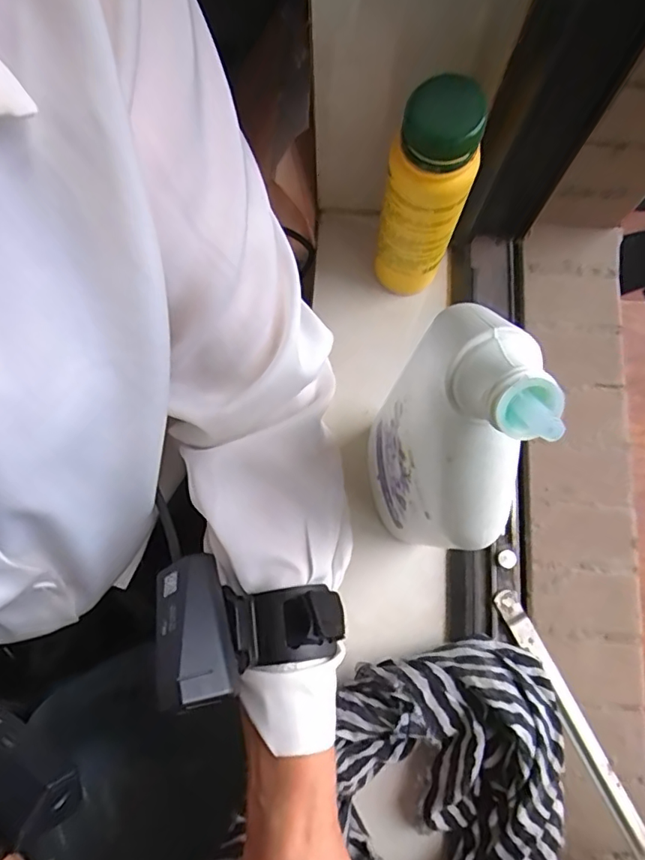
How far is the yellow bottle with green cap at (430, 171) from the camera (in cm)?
32.1
